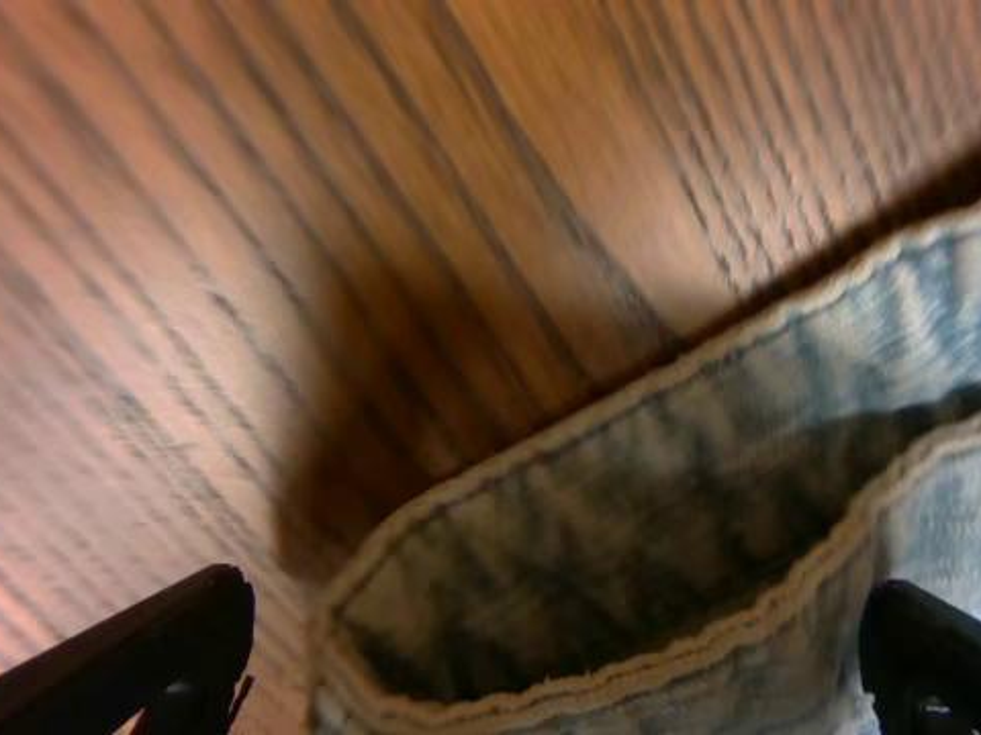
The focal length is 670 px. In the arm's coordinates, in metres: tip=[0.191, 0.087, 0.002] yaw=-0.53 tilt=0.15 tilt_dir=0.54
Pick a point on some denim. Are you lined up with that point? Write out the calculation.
Denim: at (616, 589)
Spot straight below the gripper: (551, 557)
Error right in the picture ~ 0.011 m
Error up in the picture ~ -0.006 m
Picture right, in the arm's axes = (cos(yaw), sin(yaw)) = (cos(-0.53), sin(-0.53)) = (0.863, -0.506)
Picture up, in the arm's axes = (-sin(yaw), cos(yaw)) = (0.506, 0.863)
Move = error right * picture right + error up * picture up = 0.011 * (0.863, -0.506) + (-0.006) * (0.506, 0.863) = (0.006, -0.011) m
New position = tip + move = (0.191, 0.087) + (0.006, -0.011) = (0.197, 0.076) m
Distance to move = sqrt(0.006**2 + (-0.011)**2) = 0.013 m
Lined up (within 0.02 m)? 0.013 < 0.02, so yes
